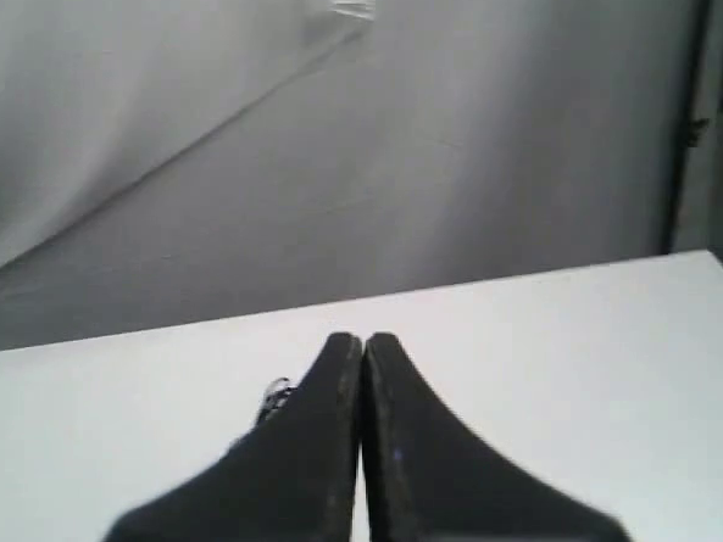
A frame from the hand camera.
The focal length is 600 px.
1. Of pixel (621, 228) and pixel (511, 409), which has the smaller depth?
pixel (511, 409)
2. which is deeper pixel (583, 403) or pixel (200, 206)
pixel (200, 206)
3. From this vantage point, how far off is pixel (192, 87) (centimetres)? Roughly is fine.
80
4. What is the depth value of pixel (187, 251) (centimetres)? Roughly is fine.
92
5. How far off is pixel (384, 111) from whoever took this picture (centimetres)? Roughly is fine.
90
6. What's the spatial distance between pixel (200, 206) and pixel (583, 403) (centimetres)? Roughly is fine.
61
